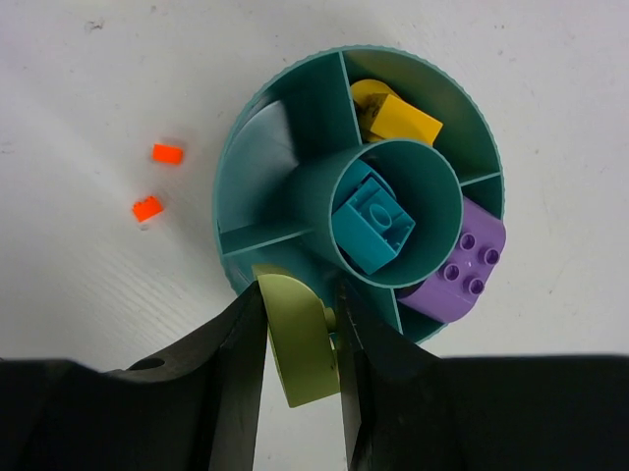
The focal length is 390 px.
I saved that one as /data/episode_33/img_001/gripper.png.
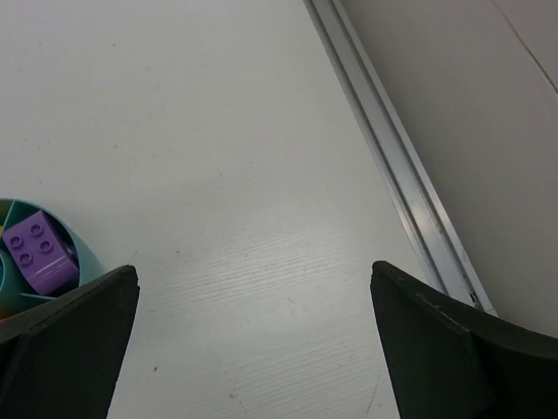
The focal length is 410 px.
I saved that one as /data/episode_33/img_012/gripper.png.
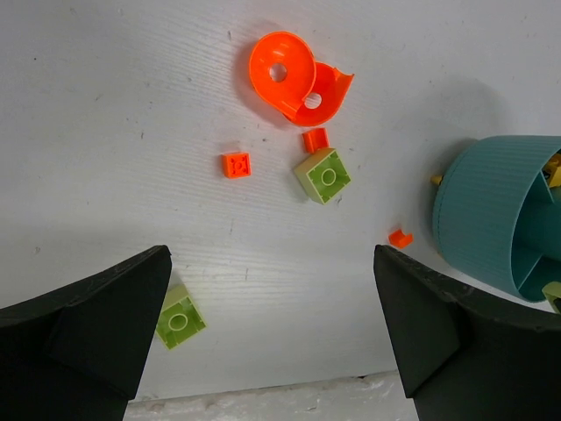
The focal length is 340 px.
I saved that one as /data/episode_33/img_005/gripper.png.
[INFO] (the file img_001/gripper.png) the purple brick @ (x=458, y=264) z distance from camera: 18.3 centimeters
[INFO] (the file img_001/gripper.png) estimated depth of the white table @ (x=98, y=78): 22.6 centimeters
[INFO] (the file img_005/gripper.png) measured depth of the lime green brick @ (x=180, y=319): 23.9 centimeters
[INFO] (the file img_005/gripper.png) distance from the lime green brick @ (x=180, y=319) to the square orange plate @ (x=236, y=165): 11.5 centimeters
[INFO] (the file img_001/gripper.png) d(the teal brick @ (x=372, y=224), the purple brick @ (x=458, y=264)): 4.7 centimeters
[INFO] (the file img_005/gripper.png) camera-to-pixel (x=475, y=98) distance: 34.6 centimeters
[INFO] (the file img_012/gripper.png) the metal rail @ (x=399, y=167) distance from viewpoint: 49.1 centimeters
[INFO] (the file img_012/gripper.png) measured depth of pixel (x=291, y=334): 38.6 centimeters
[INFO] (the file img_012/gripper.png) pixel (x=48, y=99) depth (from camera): 47.0 centimeters
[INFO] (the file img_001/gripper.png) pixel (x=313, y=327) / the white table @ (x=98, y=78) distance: 20.0 centimeters
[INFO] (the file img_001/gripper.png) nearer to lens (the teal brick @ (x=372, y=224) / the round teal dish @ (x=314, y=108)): the teal brick
